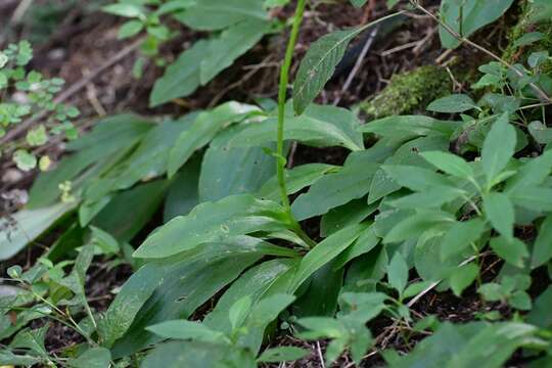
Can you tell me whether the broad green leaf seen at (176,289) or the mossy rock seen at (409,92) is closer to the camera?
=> broad green leaf
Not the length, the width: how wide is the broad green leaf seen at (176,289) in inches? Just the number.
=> 2.3
